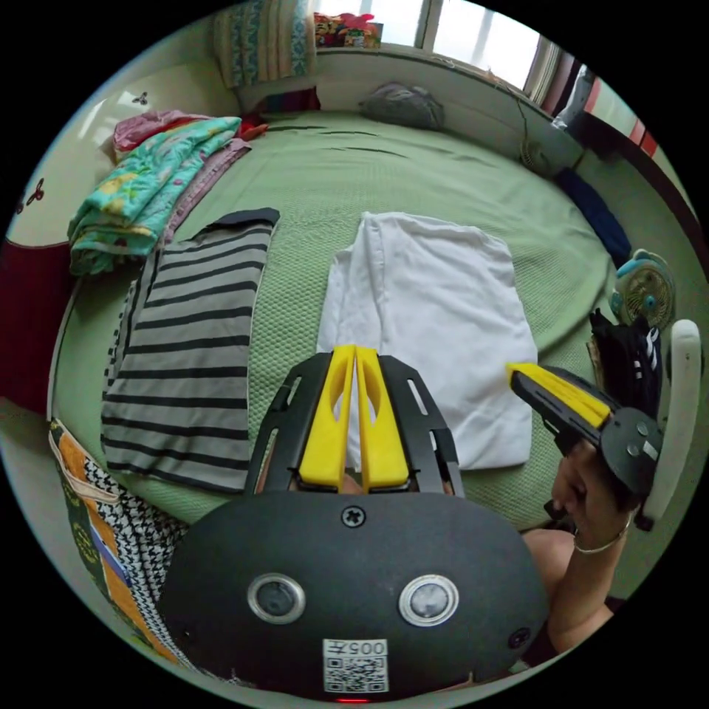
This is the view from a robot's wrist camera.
How far is the point at (x=343, y=198) from where the picture was taken? Tell me briefly.
=> Around 0.344 meters.
How far is the point at (x=187, y=243) from where the picture was taken? Tell me briefly.
=> Around 0.276 meters.
How far is the point at (x=425, y=234) from where the picture was taken? Tell me briefly.
=> Around 0.298 meters.
How far is the point at (x=419, y=258) from where the picture was taken? Tell me briefly.
=> Around 0.286 meters.
How far is the point at (x=469, y=427) from where the picture was taken? Tell me briefly.
=> Around 0.246 meters.
How far is the point at (x=245, y=187) from where the picture was taken? Tell me briefly.
=> Around 0.368 meters.
